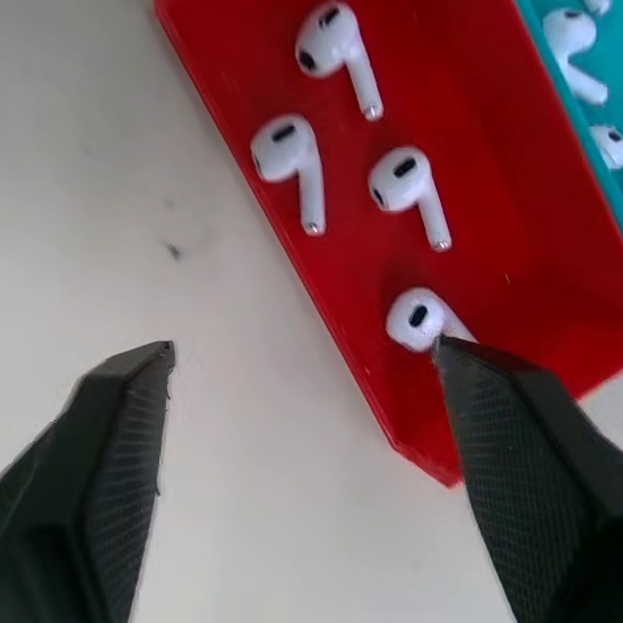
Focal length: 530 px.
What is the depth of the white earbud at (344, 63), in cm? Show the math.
Physical span ≈ 2.1 cm
Endpoints: (310, 74), (368, 56)
Span in the image = √((368 - 310)² + (74 - 56)²) = 61 px
Depth = focal length × physical span / span in the image = 530 × 2.1 / 61 = 18.2 cm
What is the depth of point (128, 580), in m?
0.071
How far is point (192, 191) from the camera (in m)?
0.174
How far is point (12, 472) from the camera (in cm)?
6.7
